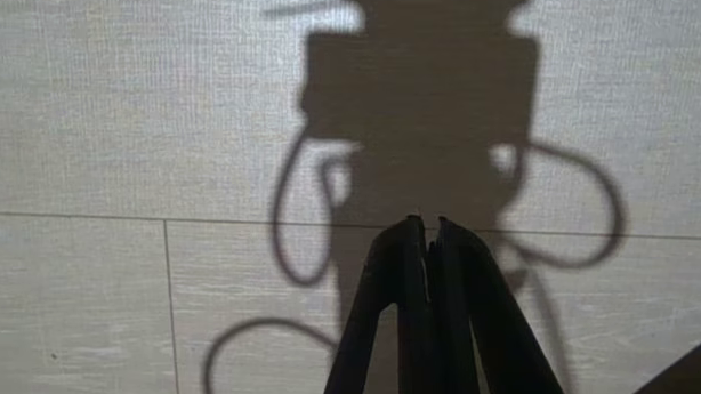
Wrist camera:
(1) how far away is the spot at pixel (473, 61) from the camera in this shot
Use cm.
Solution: approx. 42.1 cm
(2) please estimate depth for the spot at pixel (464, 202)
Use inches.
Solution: approx. 17.4 in
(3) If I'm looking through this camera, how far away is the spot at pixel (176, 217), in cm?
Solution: approx. 45.3 cm
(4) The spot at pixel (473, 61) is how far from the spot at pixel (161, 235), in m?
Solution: approx. 0.212 m
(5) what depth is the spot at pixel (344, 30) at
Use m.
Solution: approx. 0.420 m
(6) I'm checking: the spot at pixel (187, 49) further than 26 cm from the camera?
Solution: yes
